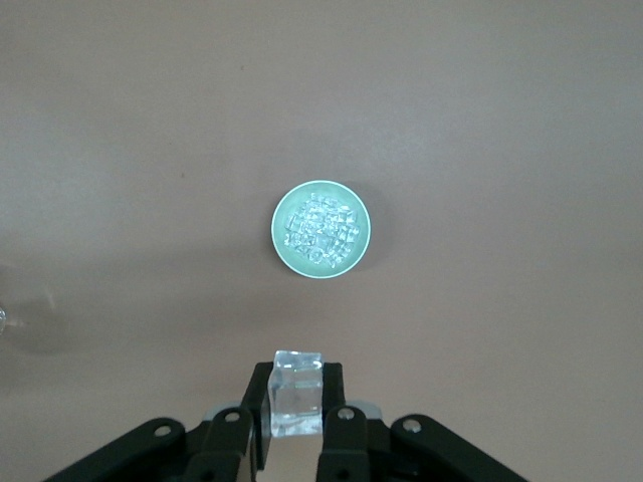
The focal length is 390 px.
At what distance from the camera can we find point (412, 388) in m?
0.616

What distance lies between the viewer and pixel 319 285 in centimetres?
59.2

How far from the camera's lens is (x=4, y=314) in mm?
596

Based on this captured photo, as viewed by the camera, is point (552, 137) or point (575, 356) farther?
point (575, 356)

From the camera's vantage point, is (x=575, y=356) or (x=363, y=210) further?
(x=575, y=356)

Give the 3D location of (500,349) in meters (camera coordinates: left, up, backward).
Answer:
(-0.278, -0.169, -0.608)

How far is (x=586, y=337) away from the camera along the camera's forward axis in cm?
60.6

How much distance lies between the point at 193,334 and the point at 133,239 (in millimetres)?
171

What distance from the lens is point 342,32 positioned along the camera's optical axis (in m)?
0.541

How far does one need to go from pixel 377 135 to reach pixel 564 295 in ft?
1.247

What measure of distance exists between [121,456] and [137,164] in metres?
0.545

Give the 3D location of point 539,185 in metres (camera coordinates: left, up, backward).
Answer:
(-0.319, 0.085, -0.572)

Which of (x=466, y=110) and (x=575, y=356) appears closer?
(x=466, y=110)

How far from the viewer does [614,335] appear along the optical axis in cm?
60.6

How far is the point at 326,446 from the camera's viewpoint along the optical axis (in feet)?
0.329

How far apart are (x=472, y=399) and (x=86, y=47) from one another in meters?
0.781

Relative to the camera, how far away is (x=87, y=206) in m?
0.573
